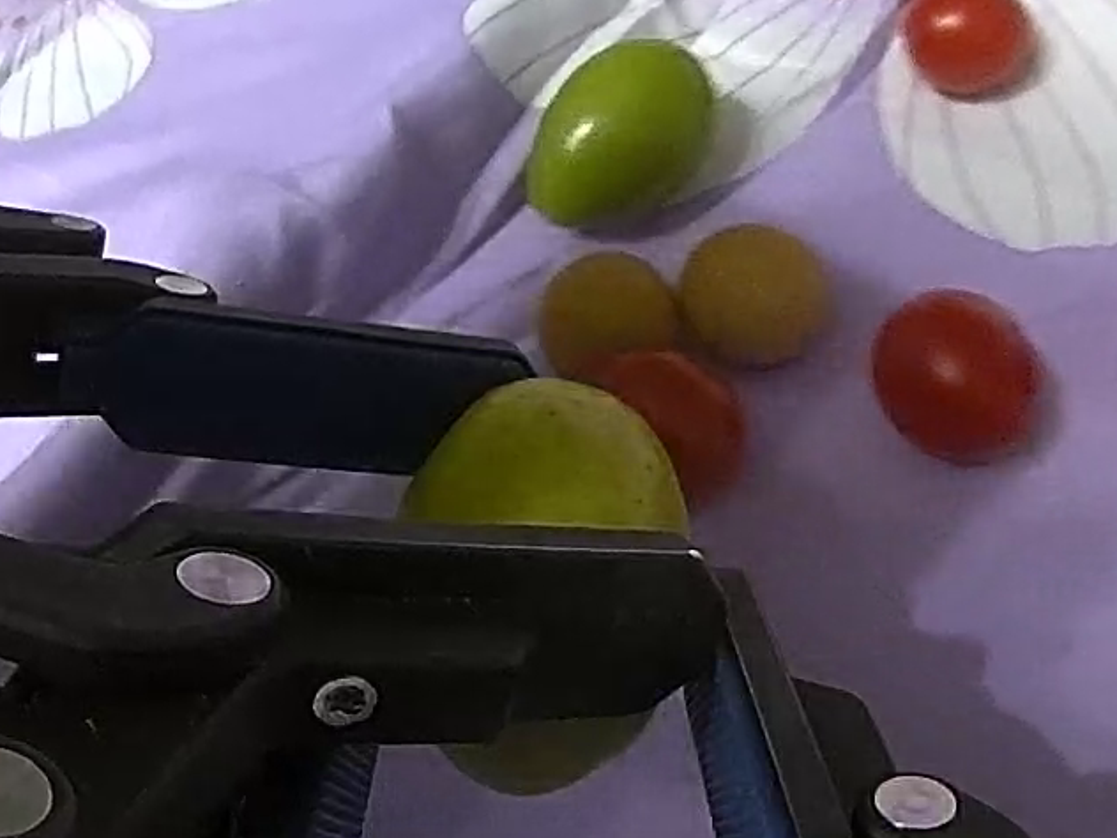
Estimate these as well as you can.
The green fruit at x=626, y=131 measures 31 mm across.
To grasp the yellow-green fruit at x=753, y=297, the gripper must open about 26 mm.
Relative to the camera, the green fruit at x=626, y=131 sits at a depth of 205 mm.
